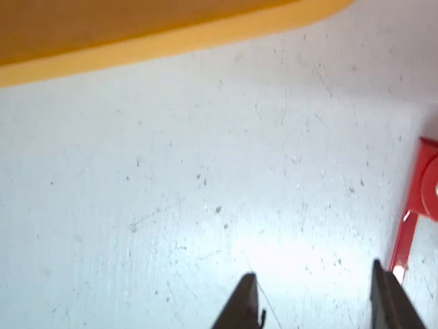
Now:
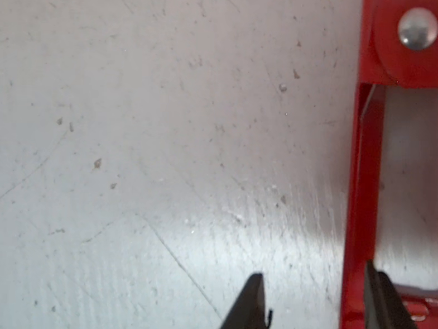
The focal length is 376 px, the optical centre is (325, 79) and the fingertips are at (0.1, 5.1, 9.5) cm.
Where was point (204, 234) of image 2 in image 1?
[281, 272]
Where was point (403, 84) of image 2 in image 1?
[433, 219]
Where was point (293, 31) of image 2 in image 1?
[365, 154]
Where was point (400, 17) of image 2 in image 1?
[437, 181]
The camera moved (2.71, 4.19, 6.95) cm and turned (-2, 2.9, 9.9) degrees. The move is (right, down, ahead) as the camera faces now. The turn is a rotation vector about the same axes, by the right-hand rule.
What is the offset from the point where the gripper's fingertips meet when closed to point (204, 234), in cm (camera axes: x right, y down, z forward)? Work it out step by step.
Match in image 1: (281, 272)
Lens distortion: small
Corrected for the turn = (281, 272) rotated by (2, -2.9, -9.9) degrees = (295, 263)
Shift in x = 295 - 204 = 91 px
Pixels from centre = 295 - 325 = -30 px
Depth = (focal length · move right - pixels from centre · move ahead) / shift = (376 · 2.71 - (-30) · 6.95) / 91 = (1018.96 - (-208.5)) / 91 = 1227.46 / 91 = 13.5 cm
Right of the camera ≈ -4.4 cm
Down from the camera ≈ 5.2 cm
Offset = (right, down, depth) - fingertips = (-4.4, 5.2, 13.5) - (0.1, 5.1, 9.5) = (-4.5, 0.1, 4.0) cm
Between the fingers? no
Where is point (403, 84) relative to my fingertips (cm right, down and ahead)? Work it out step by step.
Match in image 1: (433, 219)
Lens distortion: small, but non-square pixels can throw off triangulation
Estimated depth ≈ 9.7 cm
Right of the camera = (x - centre x) · depth / focal length = (403 - 325) · 9.7 / 376 = 2.0 cm
Down from the camera = (y - centre y) · depth / focal length = (84 - 79) · 9.7 / 376 = 0.1 cm
Offset = (right, down, depth) - fingertips = (2.0, 0.1, 9.7) - (0.1, 5.1, 9.5) = (1.9, -5.0, 0.2) cm
Between the fingers? no
